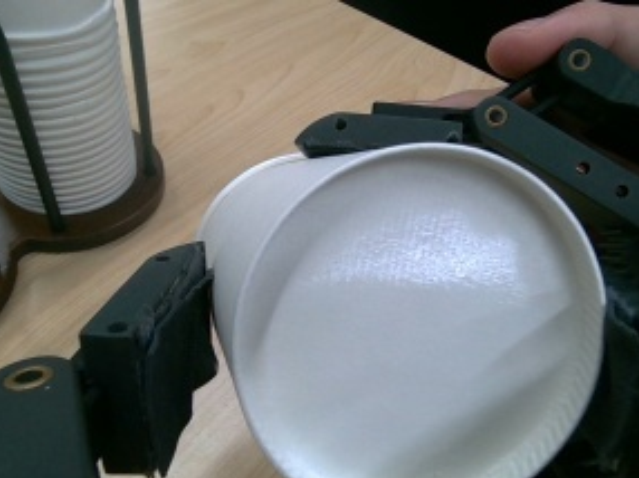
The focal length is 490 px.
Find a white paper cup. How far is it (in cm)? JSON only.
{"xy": [407, 289], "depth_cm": 7.2}
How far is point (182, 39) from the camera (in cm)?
42.0
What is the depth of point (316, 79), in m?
0.414
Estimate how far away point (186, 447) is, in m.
0.206
